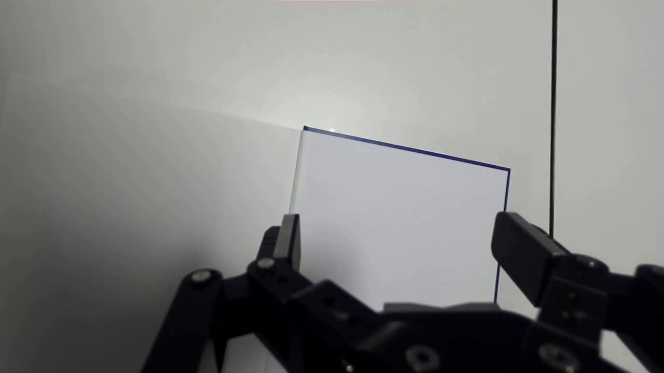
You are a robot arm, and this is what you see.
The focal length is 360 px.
What distance is the book near x=404, y=191 from the camera at, in mm? No need to be exact.

Around 349 millimetres

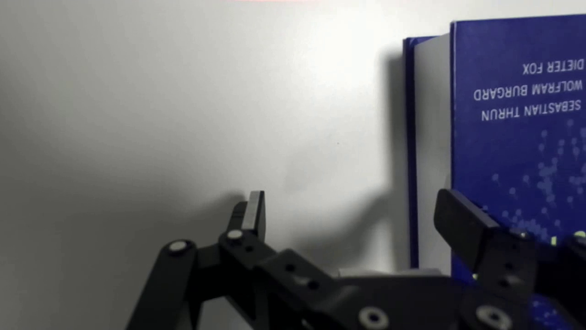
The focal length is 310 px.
What distance is the blue book near x=503, y=142 from the camera at, in mm? No need to be exact.

Around 154 millimetres

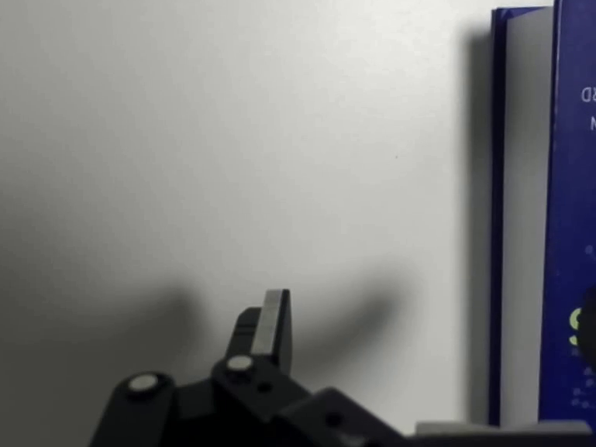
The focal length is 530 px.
What distance is the spot at pixel x=150, y=5 from the camera at, in mm? No need to be exact.

Around 183 millimetres

